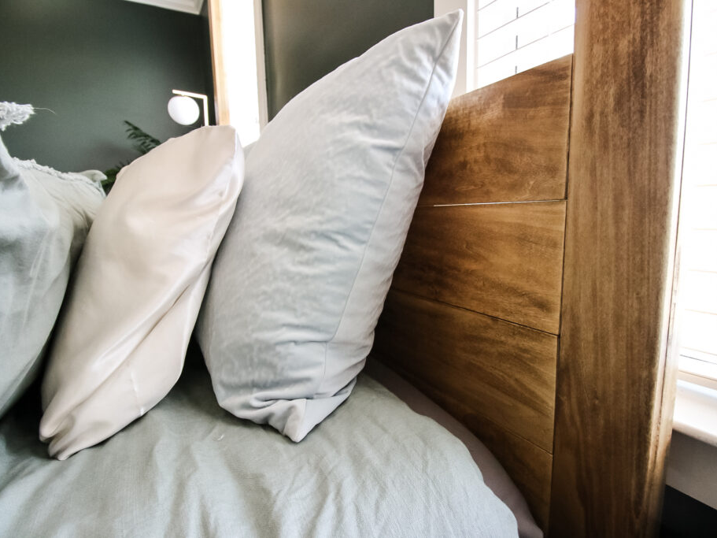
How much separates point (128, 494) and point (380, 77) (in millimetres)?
507

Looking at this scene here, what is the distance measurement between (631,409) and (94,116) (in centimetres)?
441

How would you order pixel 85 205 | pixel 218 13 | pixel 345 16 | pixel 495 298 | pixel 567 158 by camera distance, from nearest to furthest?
pixel 567 158 → pixel 495 298 → pixel 85 205 → pixel 345 16 → pixel 218 13

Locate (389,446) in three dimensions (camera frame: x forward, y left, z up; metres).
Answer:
(0.41, -0.04, -0.19)

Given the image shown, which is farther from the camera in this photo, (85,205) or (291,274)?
(85,205)

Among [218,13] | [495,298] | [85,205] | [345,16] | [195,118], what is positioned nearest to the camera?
[495,298]

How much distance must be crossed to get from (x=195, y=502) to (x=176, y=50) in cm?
441

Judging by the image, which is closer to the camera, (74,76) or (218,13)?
(218,13)

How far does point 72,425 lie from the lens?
432 millimetres

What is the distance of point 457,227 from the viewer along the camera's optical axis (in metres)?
0.52

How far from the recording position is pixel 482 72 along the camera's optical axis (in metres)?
0.73

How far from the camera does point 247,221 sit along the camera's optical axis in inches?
19.9

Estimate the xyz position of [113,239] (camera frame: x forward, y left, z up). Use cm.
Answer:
(50, 31, 4)

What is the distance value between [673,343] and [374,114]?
1.28ft

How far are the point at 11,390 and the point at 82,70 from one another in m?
4.16

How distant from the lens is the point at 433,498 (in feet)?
1.16

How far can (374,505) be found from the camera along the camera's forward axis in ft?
1.12

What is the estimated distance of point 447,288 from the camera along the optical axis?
0.54m

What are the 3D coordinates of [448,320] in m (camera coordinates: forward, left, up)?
(0.55, -0.13, -0.08)

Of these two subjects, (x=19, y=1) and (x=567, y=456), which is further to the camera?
(x=19, y=1)

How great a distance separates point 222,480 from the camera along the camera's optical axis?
376mm

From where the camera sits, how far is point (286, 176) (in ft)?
1.58

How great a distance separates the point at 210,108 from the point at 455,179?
3.99 m
